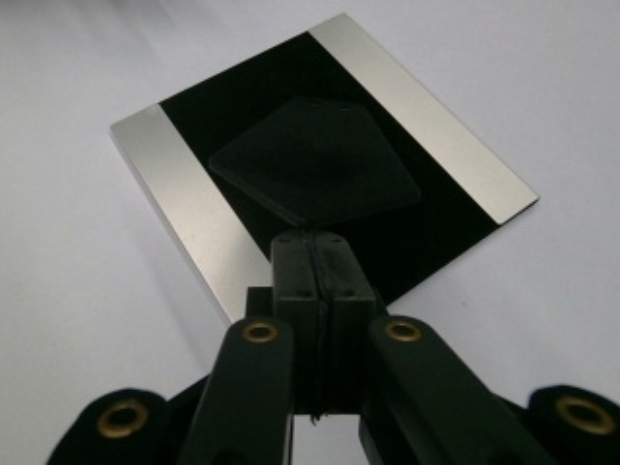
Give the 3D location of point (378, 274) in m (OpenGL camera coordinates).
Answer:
(0.030, -0.019, -0.194)

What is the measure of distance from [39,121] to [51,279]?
95 mm

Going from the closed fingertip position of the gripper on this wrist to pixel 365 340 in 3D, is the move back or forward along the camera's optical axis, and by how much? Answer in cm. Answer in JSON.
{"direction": "back", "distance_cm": 3.8}

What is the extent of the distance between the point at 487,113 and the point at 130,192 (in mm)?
197

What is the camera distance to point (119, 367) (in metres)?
0.171

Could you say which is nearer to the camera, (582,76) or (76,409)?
(76,409)

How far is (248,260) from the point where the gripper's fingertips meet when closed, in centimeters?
8.7

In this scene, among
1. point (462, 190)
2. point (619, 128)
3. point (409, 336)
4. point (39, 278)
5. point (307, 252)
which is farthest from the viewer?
point (619, 128)

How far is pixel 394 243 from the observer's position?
0.201 metres

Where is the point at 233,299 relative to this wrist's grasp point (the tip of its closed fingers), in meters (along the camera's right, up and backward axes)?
(-0.033, -0.024, -0.074)

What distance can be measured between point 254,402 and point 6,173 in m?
0.218

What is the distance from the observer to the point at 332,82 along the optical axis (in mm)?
239

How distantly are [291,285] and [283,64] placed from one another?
193 millimetres

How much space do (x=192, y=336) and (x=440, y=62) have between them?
8.21 inches

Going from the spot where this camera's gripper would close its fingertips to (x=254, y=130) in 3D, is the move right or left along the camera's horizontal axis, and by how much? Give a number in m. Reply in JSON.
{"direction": "left", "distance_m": 0.027}

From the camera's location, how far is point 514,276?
0.204 m

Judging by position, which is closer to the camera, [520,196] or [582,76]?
[520,196]

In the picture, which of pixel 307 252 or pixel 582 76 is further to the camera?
pixel 582 76

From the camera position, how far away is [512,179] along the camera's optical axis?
0.223 m

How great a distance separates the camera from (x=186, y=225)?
198 mm

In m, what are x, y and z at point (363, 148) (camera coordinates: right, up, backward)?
(0.026, 0.043, -0.217)

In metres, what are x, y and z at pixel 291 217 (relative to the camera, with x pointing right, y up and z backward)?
(-0.009, 0.007, -0.197)

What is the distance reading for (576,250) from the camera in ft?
0.696

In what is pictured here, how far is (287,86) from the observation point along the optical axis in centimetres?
23.5

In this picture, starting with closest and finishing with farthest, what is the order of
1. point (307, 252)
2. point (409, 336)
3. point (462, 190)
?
point (409, 336), point (307, 252), point (462, 190)

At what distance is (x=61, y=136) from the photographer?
0.215m
